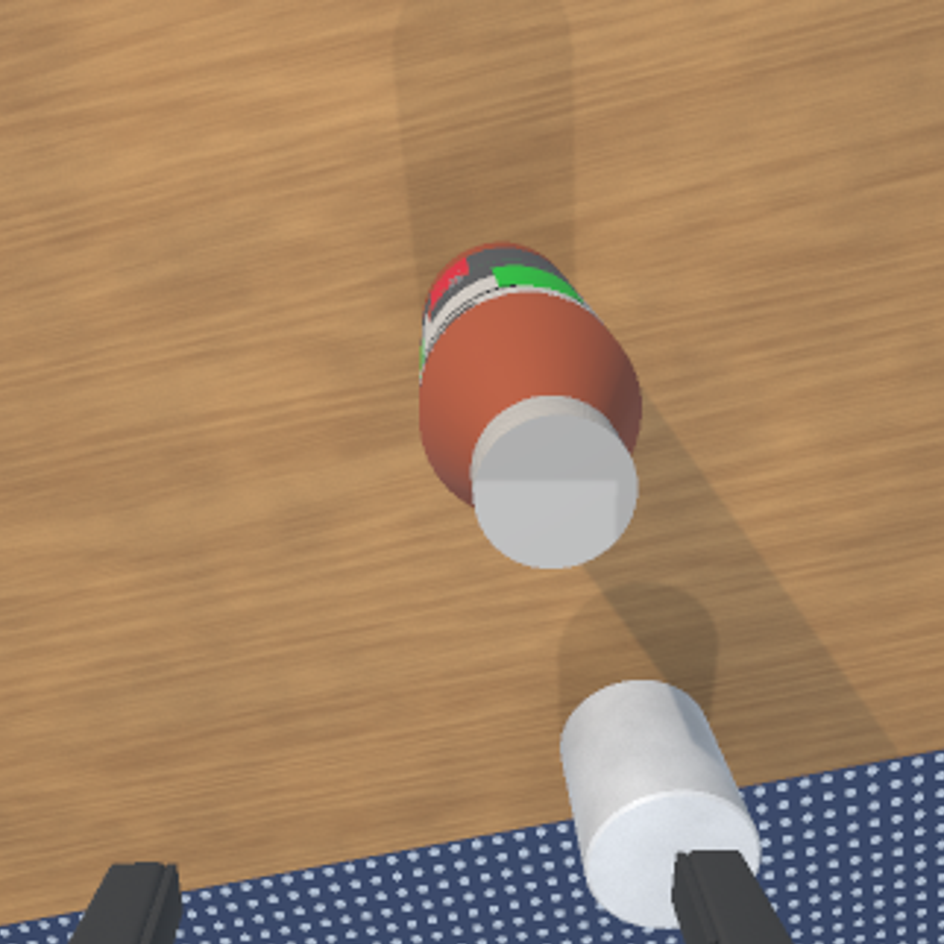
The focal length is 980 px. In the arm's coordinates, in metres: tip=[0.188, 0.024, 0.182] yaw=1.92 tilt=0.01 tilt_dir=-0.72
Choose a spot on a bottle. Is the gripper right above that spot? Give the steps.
Bottle: at (543, 444)
Going straight down, the gripper lands at: (429, 450)
Gap right in the image ≈ 0.021 m
Gap up in the image ≈ 0.054 m
Image right, in the arm's axes = (cos(yaw), sin(yaw)) = (cos(1.92), sin(1.92)) = (-0.342, 0.940)
Image up, in the arm's axes = (-sin(yaw), cos(yaw)) = (-0.940, -0.342)
Move = gap right * image right + gap up * image up = 0.021 * (-0.342, 0.940) + 0.054 * (-0.940, -0.342) = (-0.058, 0.001) m
Target = tip + move = (0.188, 0.024) + (-0.058, 0.001) = (0.130, 0.025) m
Length of the move = sqrt((-0.058)^2 + 0.001^2) = 0.058 m
Lined up (within 0.02 m)? 0.058 >= 0.02, so no
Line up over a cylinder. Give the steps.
Cylinder: at (649, 795)
Going straight down, the gripper lands at: (429, 450)
Gap right in the image ≈ 0.071 m
Gap up in the image ≈ -0.096 m
Image right, in the arm's axes = (cos(yaw), sin(yaw)) = (cos(1.92), sin(1.92)) = (-0.342, 0.940)
Image up, in the arm's axes = (-sin(yaw), cos(yaw)) = (-0.940, -0.342)
Move = gap right * image right + gap up * image up = 0.071 * (-0.342, 0.940) + (-0.096) * (-0.940, -0.342) = (0.066, 0.100) m
Target = tip + move = (0.188, 0.024) + (0.066, 0.100) = (0.254, 0.124) m
Length of the move = sqrt(0.066^2 + 0.100^2) = 0.120 m
Lined up to begin with (within 0.02 m)? 0.120 >= 0.02, so no
